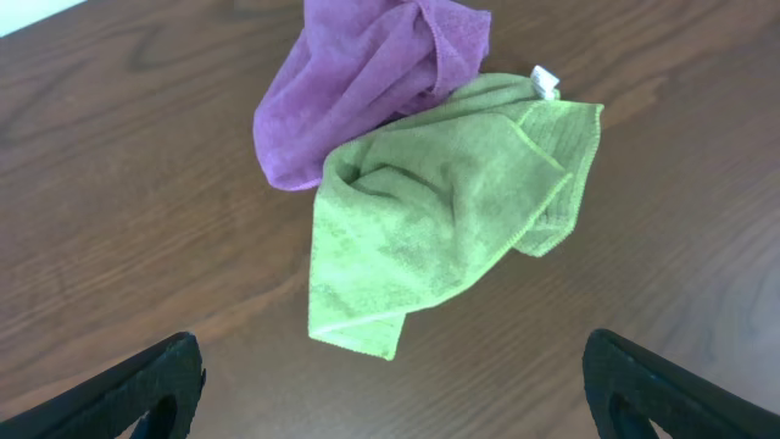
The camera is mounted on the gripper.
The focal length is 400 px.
From the hand camera's perspective, the purple cloth at (385, 54) is offset from the gripper centerline by 0.060 meters up.
From where the picture was taken, the purple cloth at (385, 54) is about 0.283 meters away.
